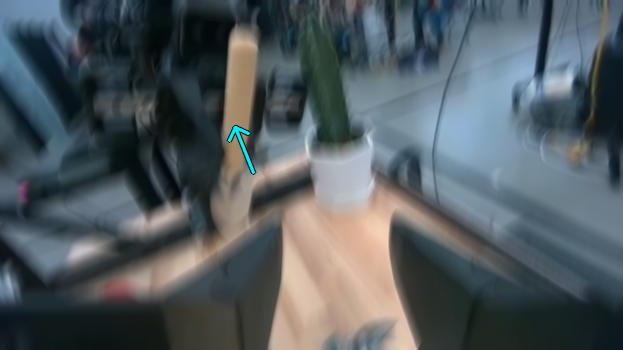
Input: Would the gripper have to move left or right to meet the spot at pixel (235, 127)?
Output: left
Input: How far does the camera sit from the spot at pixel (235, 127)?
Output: 0.203 m
